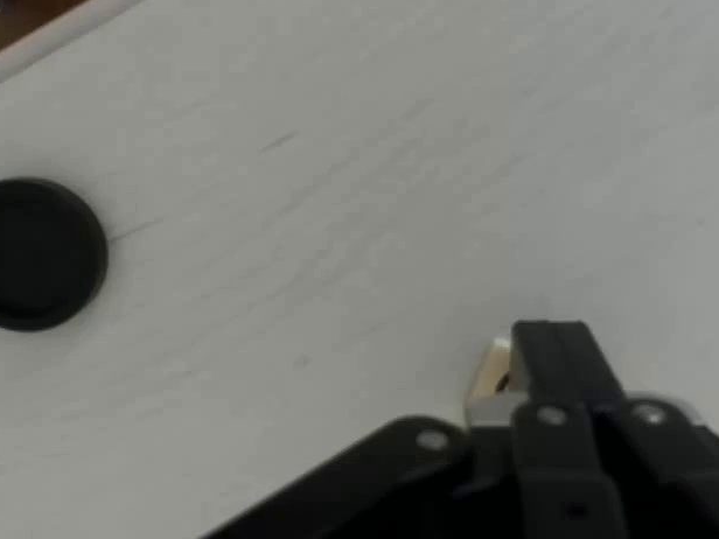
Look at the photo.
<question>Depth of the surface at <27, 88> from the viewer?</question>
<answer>6.8 in.</answer>
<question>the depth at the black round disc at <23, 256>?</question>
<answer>6.9 in.</answer>
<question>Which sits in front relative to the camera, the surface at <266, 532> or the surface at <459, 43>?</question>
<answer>The surface at <266, 532>.</answer>
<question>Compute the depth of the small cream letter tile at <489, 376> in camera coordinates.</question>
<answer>7.1 in.</answer>
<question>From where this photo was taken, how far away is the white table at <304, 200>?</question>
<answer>6.9 in.</answer>
